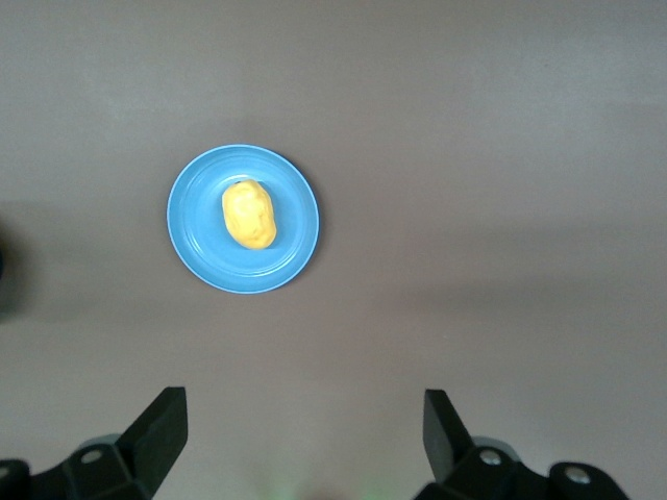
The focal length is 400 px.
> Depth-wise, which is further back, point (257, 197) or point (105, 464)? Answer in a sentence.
Given point (257, 197) and point (105, 464), the farther one from the lens is point (257, 197).
